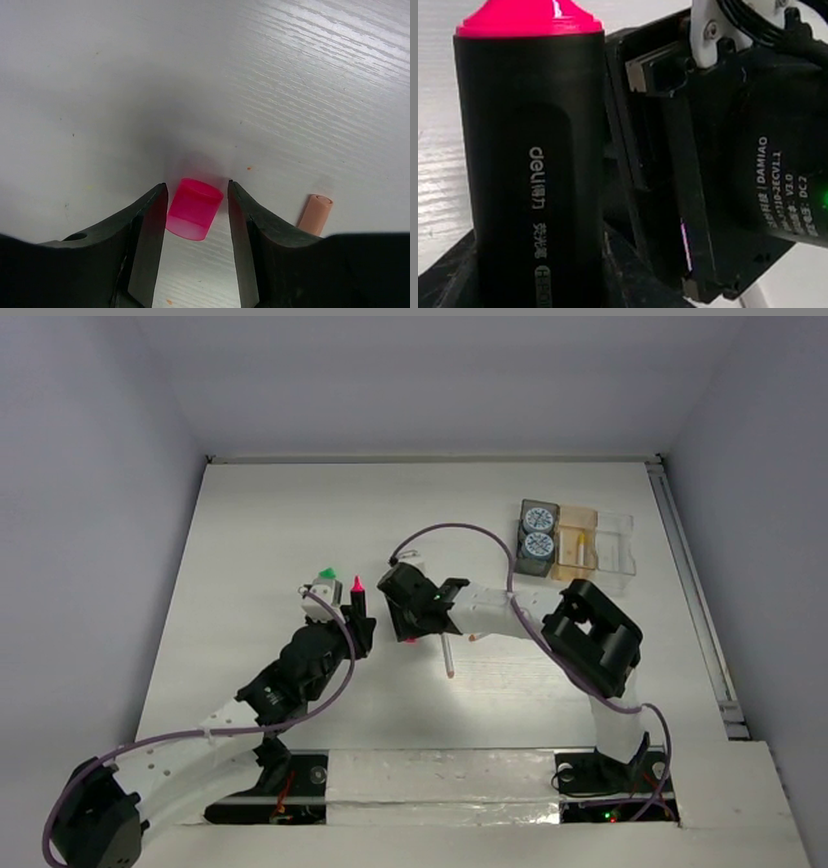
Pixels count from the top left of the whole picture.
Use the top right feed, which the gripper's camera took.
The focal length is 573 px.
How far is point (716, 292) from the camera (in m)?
0.190
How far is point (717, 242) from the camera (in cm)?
17.9
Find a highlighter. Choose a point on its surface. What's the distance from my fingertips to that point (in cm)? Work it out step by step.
Where the fingertips would meet: at (545, 241), depth ≈ 14.9 cm
Highlighter: at (532, 215), depth ≈ 10.9 cm
Ahead = object depth − fingertip depth = 10.9 − 14.9 = -4.0 cm
Right of the fingertips ≈ -0.1 cm
Down from the fingertips ≈ -0.9 cm
Straight-line distance = √(ahead² + right² + down²) = √((-4.0)² + (-0.1)² + (-0.9)²) = 4.1 cm
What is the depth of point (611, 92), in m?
0.175
